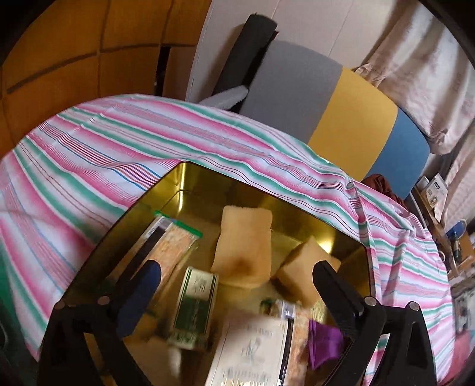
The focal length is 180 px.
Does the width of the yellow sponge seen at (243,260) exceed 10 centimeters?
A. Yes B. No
B
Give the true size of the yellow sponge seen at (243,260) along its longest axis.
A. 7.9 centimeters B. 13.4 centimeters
A
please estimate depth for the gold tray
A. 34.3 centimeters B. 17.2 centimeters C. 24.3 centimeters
C
